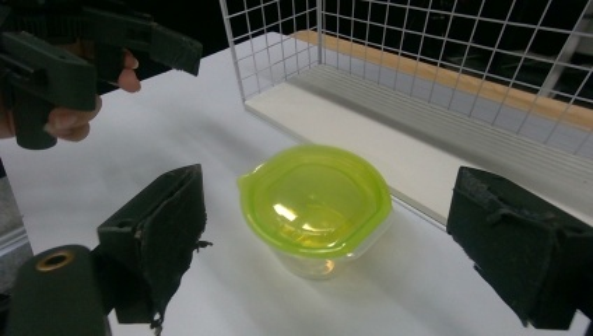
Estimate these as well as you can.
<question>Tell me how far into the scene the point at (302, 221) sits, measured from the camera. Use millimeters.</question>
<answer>around 209 millimeters</answer>
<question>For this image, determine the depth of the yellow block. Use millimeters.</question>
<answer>I can't spot any yellow block.</answer>
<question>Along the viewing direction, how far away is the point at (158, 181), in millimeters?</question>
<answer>around 82 millimeters</answer>
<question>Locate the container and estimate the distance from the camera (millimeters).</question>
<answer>(315, 203), 221 millimeters</answer>
